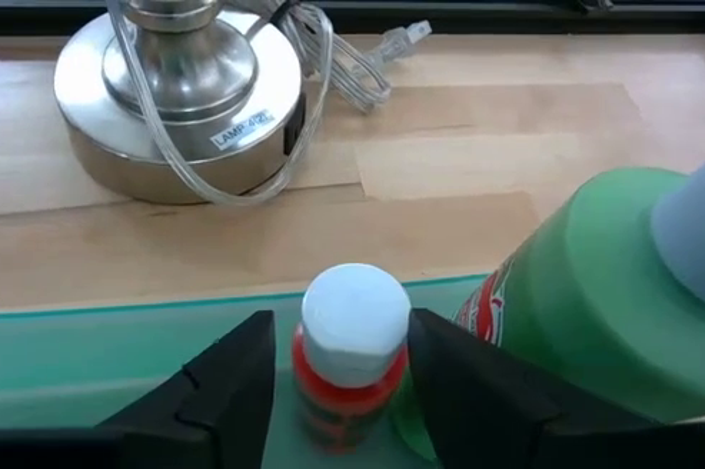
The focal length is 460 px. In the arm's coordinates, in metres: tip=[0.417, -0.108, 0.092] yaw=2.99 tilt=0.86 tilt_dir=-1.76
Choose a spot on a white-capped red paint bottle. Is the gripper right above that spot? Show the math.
White-capped red paint bottle: pixel (348, 356)
Where the gripper would land: (352, 332)
Offset right in the picture ≈ -0.001 m
Offset up in the picture ≈ -0.005 m
Picture right, in the arm's axes = (cos(yaw), sin(yaw)) = (cos(2.99), sin(2.99)) = (-0.989, 0.151)
Picture up, in the arm's axes = (-sin(yaw), cos(yaw)) = (-0.151, -0.989)
Move = offset right × picture right + offset up × picture up = -0.001 × (-0.989, 0.151) + (-0.005) × (-0.151, -0.989) = (0.002, 0.005) m
Target = tip + move = (0.417, -0.108) + (0.002, 0.005) = (0.419, -0.103) m
Distance to move = √(0.002² + 0.005²) = 0.005 m
Lined up (within 0.02 m)? 0.005 < 0.02, so yes
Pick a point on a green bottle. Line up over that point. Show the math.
Green bottle: pixel (597, 292)
Where the gripper would land: (352, 332)
Offset right in the picture ≈ 0.040 m
Offset up in the picture ≈ -0.003 m
Picture right, in the arm's axes = (cos(yaw), sin(yaw)) = (cos(2.99), sin(2.99)) = (-0.989, 0.151)
Picture up, in the arm's axes = (-sin(yaw), cos(yaw)) = (-0.151, -0.989)
Move = offset right × picture right + offset up × picture up = 0.040 × (-0.989, 0.151) + (-0.003) × (-0.151, -0.989) = (-0.039, 0.009) m
Target = tip + move = (0.417, -0.108) + (-0.039, 0.009) = (0.378, -0.099) m
Distance to move = √((-0.039)² + 0.009²) = 0.040 m
Already lined up (within 0.02 m)? 0.040 ≥ 0.02, so no
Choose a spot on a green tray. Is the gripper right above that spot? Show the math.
Green tray: pixel (23, 363)
Where the gripper would land: (352, 332)
Offset right in the picture ≈ -0.128 m
Offset up in the picture ≈ 0.017 m (measured in the arm's xy plane; from this camera angle, the point appears below the landing spot)
Picture right, in the arm's axes = (cos(yaw), sin(yaw)) = (cos(2.99), sin(2.99)) = (-0.989, 0.151)
Picture up, in the arm's axes = (-sin(yaw), cos(yaw)) = (-0.151, -0.989)
Move = offset right × picture right + offset up × picture up = -0.128 × (-0.989, 0.151) + 0.017 × (-0.151, -0.989) = (0.124, -0.036) m
Target = tip + move = (0.417, -0.108) + (0.124, -0.036) = (0.541, -0.144) m
Distance to move = √(0.124² + (-0.036)²) = 0.129 m
Lined up (within 0.02 m)? 0.129 ≥ 0.02, so no
